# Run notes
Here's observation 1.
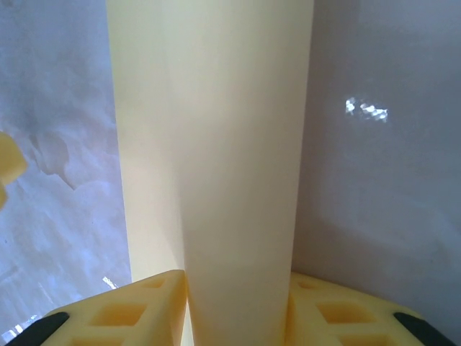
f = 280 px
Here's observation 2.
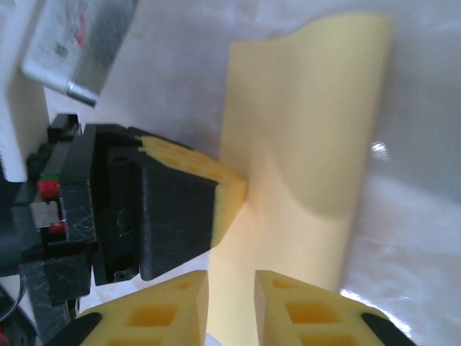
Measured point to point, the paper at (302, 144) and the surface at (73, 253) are 112mm apart.
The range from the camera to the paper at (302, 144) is 146mm.
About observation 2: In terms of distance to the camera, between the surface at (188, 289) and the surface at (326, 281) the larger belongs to the surface at (326, 281).
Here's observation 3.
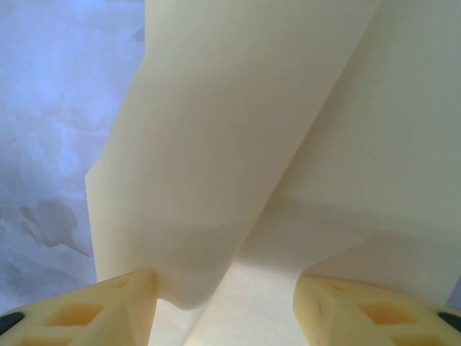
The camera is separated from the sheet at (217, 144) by 82mm.
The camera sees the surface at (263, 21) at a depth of 68mm.
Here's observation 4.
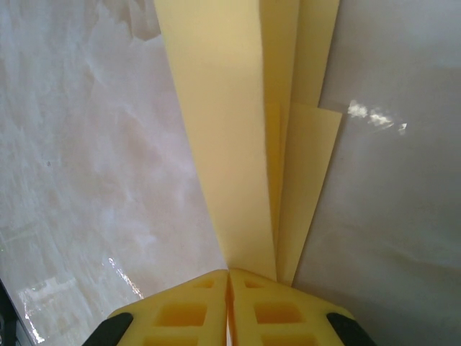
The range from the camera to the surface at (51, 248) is 183mm.
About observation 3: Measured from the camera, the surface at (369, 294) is 71mm away.
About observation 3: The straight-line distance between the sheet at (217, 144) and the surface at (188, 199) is 21mm.
